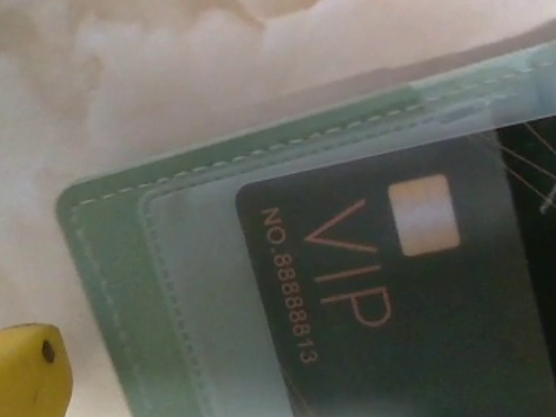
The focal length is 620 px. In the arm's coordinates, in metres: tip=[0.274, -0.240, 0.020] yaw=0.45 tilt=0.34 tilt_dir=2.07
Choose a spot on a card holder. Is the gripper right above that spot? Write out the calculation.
Card holder: pixel (158, 231)
Spot straight below the gripper: (360, 353)
Offset right in the image ≈ -0.032 m
Offset up in the image ≈ 0.018 m
Image right, in the arm's axes = (cos(yaw), sin(yaw)) = (cos(0.45), sin(0.45)) = (0.900, 0.435)
Image up, in the arm's axes = (-sin(yaw), cos(yaw)) = (-0.435, 0.900)
Move = offset right * image right + offset up * image up = -0.032 * (0.900, 0.435) + 0.018 * (-0.435, 0.900) = (-0.037, 0.002) m
Target = tip + move = (0.274, -0.240) + (-0.037, 0.002) = (0.237, -0.238) m
Length of the move = sqrt((-0.037)^2 + 0.002^2) = 0.037 m
Lined up (within 0.02 m)? 0.037 >= 0.02, so no
